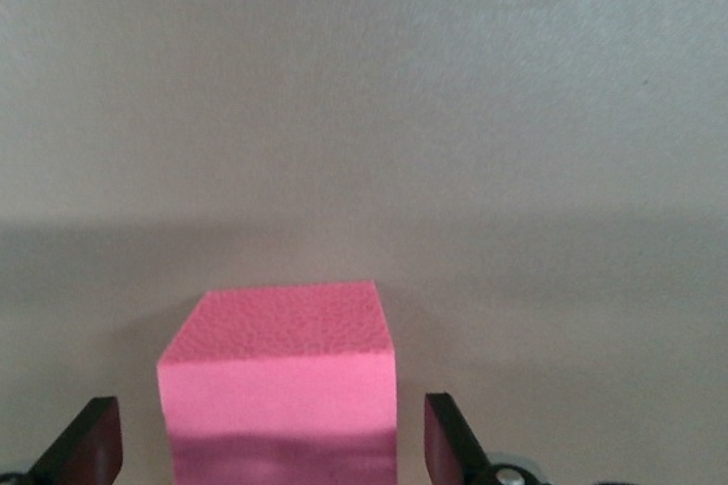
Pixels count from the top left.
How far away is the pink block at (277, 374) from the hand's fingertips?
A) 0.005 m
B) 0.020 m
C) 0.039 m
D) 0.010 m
C
